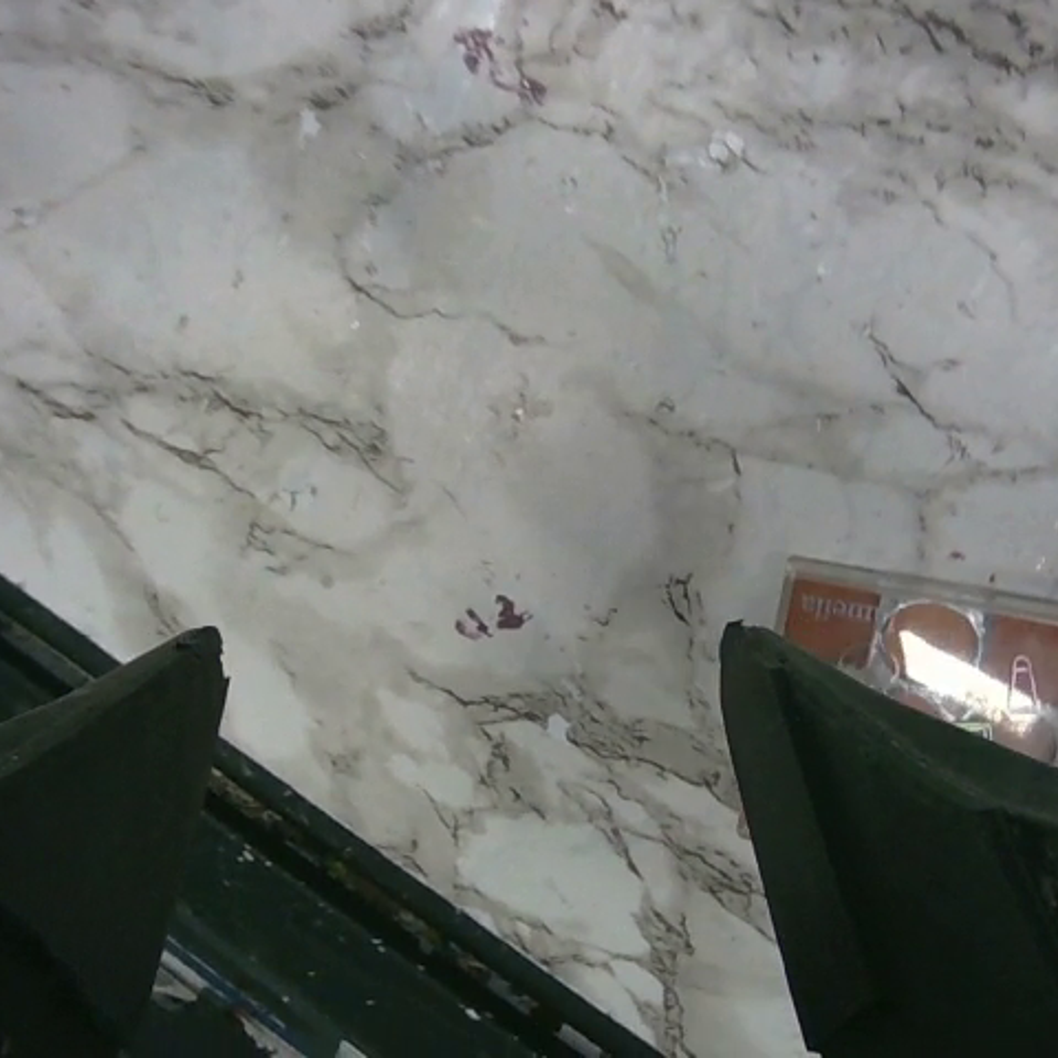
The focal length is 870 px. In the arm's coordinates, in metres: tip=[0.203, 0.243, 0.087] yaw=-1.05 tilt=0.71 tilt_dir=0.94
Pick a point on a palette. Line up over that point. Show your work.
Palette: at (944, 662)
Where the gripper would land: (586, 548)
Offset right in the picture ≈ 0.082 m
Offset up in the picture ≈ -0.019 m
Picture right, in the arm's axes = (cos(yaw), sin(yaw)) = (cos(-1.05), sin(-1.05)) = (0.498, -0.867)
Picture up, in the arm's axes = (-sin(yaw), cos(yaw)) = (0.867, 0.498)
Move = offset right × picture right + offset up × picture up = 0.082 × (0.498, -0.867) + (-0.019) × (0.867, 0.498) = (0.024, -0.081) m
Goal = tip + move = (0.203, 0.243) + (0.024, -0.081) = (0.227, 0.162) m
Distance to move = √(0.024² + (-0.081)²) = 0.084 m
Lined up before moving (within 0.02 m)? 0.084 ≥ 0.02, so no
